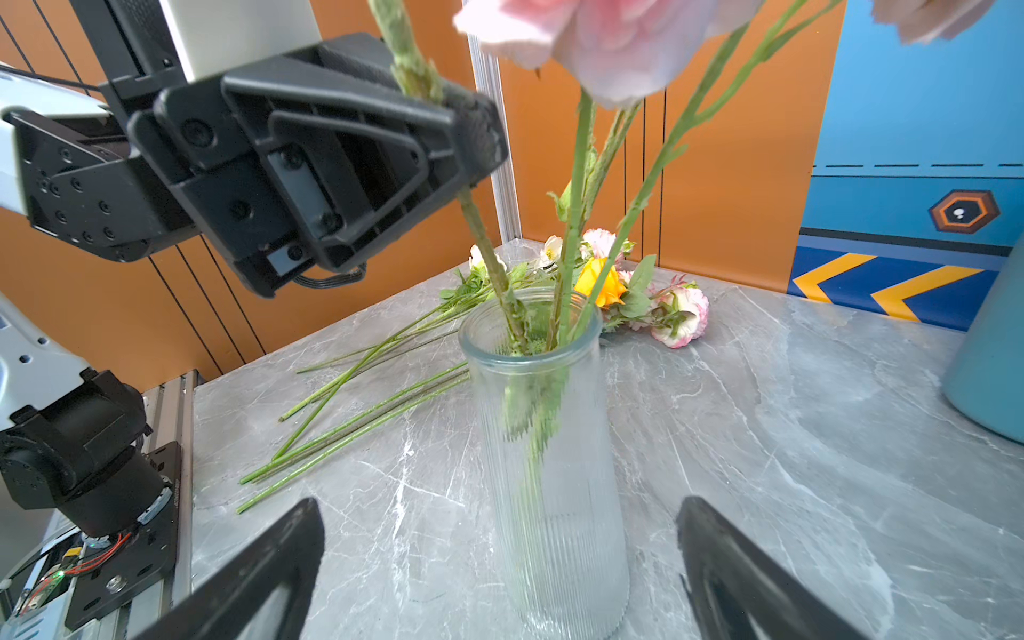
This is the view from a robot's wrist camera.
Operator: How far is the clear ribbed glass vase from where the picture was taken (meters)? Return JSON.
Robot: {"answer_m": 0.169}
